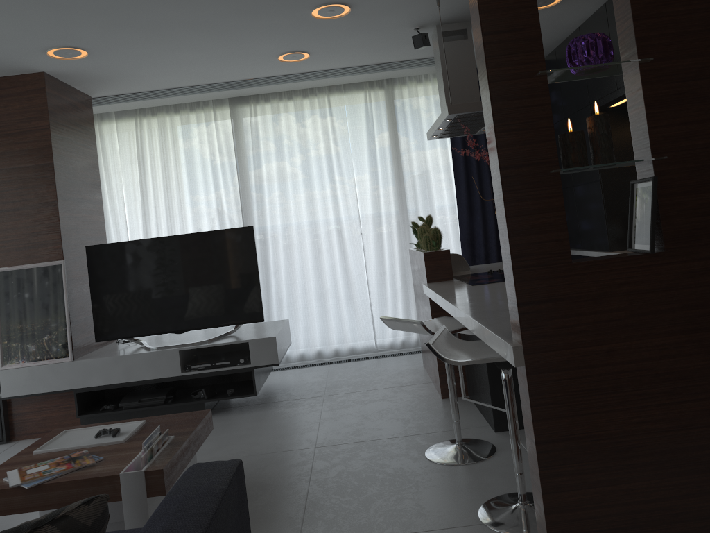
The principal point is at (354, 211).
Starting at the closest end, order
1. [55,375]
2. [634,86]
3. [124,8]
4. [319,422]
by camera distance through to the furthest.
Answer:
1. [634,86]
2. [124,8]
3. [319,422]
4. [55,375]

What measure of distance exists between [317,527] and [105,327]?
2630 millimetres

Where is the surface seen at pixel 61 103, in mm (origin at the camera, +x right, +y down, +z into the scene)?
(-2190, -810, 4567)

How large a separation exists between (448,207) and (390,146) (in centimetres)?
80

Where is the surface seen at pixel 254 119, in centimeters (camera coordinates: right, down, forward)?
(-95, -87, 579)

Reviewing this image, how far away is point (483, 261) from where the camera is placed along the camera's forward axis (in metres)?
5.72

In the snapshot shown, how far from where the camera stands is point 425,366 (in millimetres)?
4864

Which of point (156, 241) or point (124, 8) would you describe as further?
point (156, 241)

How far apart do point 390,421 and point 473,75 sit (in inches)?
95.2

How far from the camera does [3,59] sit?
13.2 ft

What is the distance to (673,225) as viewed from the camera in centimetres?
180

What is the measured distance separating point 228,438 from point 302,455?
666 mm

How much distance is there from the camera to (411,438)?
131 inches

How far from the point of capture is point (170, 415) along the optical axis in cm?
311

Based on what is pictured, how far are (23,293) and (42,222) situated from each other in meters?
0.51

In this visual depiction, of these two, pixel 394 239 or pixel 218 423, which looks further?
pixel 394 239

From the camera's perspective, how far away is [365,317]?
5777 mm

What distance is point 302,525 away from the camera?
248 cm

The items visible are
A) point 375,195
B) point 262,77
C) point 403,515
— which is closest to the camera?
point 403,515

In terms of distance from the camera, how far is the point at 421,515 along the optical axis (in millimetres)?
2434

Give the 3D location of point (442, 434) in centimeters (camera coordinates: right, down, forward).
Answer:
(48, 121, 333)

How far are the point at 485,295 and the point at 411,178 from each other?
2868 millimetres

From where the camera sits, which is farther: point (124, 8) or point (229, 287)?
point (229, 287)
